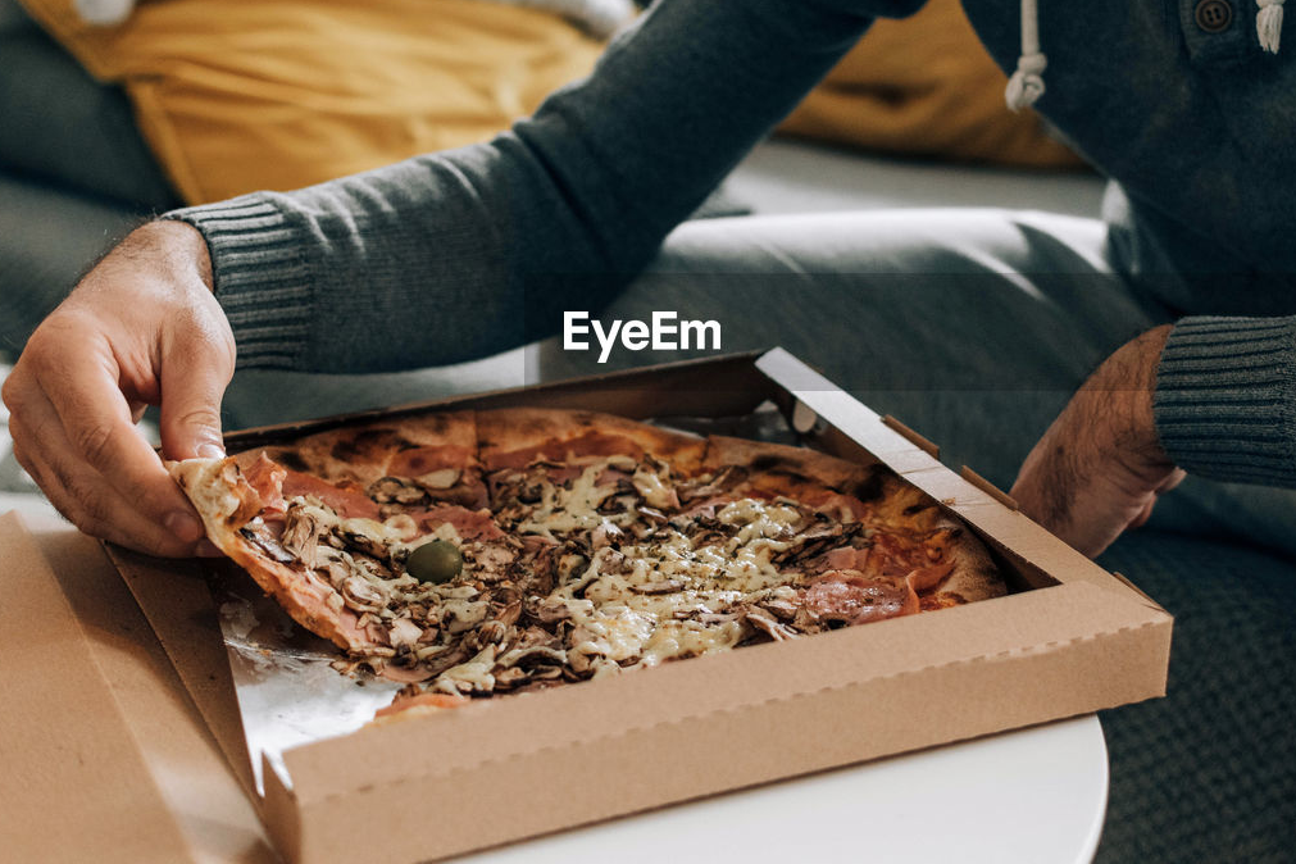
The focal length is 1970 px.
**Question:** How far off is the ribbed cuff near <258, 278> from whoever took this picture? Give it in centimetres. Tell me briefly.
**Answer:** Roughly 88.3 cm from the viewpoint.

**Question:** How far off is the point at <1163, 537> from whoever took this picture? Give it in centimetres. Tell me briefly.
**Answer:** Roughly 107.4 cm from the viewpoint.

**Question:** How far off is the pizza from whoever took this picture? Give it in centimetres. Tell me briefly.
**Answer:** Roughly 76.9 cm from the viewpoint.

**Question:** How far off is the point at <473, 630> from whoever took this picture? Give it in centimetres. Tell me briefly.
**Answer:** Roughly 71.3 cm from the viewpoint.

